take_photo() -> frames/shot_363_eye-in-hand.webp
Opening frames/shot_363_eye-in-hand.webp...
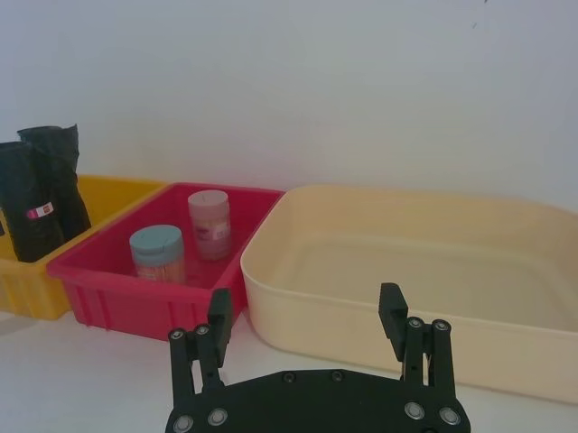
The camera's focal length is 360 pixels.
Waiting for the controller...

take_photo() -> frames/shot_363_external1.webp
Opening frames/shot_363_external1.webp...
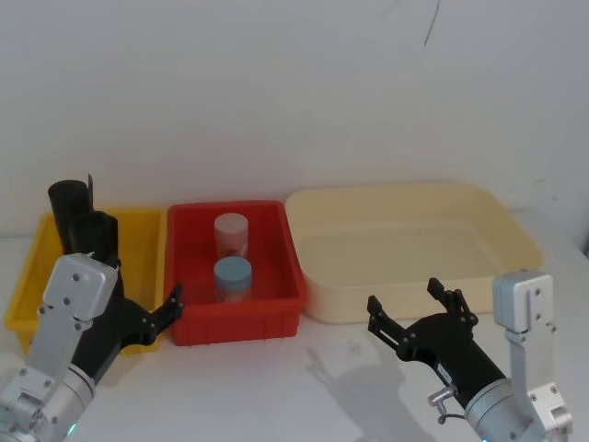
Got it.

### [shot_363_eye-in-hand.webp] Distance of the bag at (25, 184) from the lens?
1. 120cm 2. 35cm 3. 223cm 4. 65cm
2. 35cm

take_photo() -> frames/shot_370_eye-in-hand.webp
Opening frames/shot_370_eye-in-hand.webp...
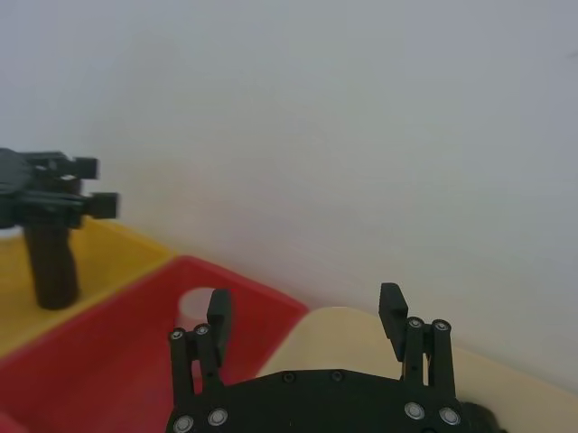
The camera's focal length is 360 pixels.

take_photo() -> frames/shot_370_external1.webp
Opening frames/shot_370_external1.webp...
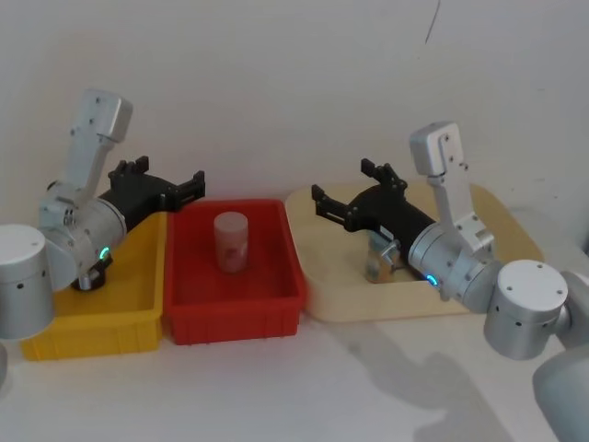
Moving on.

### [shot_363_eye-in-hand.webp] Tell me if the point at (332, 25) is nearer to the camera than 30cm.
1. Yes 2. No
2. No

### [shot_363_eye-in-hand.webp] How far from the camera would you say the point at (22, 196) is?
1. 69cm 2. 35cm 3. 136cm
2. 35cm

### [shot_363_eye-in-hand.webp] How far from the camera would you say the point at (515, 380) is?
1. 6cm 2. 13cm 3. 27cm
3. 27cm

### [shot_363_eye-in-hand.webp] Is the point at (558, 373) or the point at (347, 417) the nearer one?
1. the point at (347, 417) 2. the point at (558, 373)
1. the point at (347, 417)

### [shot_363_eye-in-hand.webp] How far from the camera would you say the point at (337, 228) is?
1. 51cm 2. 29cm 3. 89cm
1. 51cm

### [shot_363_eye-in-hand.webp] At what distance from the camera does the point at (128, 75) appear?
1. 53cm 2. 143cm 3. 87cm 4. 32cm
1. 53cm

